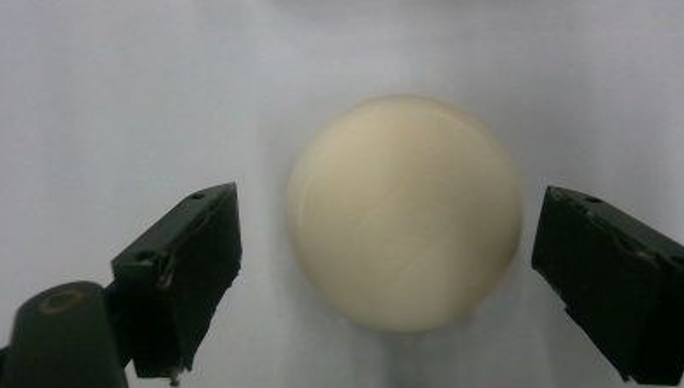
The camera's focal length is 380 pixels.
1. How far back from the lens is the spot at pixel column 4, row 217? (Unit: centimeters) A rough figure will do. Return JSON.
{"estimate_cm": 13}
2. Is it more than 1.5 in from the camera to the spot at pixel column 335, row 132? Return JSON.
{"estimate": true}
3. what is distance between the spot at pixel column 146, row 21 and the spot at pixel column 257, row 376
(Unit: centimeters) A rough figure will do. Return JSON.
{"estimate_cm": 13}
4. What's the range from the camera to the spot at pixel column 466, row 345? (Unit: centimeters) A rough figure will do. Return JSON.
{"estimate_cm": 13}
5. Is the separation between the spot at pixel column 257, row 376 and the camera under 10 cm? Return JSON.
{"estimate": false}
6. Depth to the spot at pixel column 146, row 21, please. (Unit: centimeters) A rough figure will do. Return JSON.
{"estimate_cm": 13}
